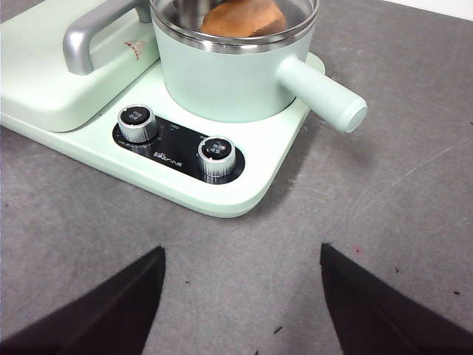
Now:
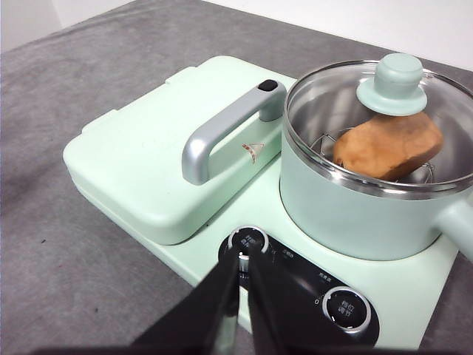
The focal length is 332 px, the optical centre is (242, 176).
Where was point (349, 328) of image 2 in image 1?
[219, 159]
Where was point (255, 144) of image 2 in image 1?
[136, 41]
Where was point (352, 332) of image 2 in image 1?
[221, 162]
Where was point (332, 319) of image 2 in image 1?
[205, 156]
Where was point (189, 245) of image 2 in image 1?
[84, 131]
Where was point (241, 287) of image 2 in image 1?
[135, 153]
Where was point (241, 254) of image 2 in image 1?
[128, 123]
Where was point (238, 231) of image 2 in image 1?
[126, 109]
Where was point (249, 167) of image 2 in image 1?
[134, 62]
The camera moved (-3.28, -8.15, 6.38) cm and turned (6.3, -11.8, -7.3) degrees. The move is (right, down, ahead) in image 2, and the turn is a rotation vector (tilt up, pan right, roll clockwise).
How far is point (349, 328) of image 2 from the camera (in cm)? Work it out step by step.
Match in image 1: (219, 159)
Lens distortion: small
With the camera's turn undone = (219, 159) rotated by (-6.3, 11.8, 7.3) degrees = (288, 197)
Disparity in y = 197 − 328 = -131 px
Pixels from centre = 197 − 176 = 21 px
Depth = (focal length × move down − pixels from centre × move ahead) / disparity = (332 × (-8.15) − 21 × 6.38) / (-131) = (-2705.8 − 133.98) / (-131) = -2839.78 / (-131) = 21.7 cm
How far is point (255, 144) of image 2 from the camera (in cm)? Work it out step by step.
Match in image 1: (136, 41)
Lens distortion: small
With the camera's turn undone = (136, 41) rotated by (-6.3, 11.8, 7.3) degrees = (224, 79)
Disparity in y = 79 − 144 = -65 px
Pixels from centre = 79 − 176 = -97 px
Depth = (focal length × move down − pixels from centre × move ahead) / disparity = (332 × (-8.15) − (-97) × 6.38) / (-65) = (-2705.8 − (-618.86)) / (-65) = -2086.94 / (-65) = 32.1 cm
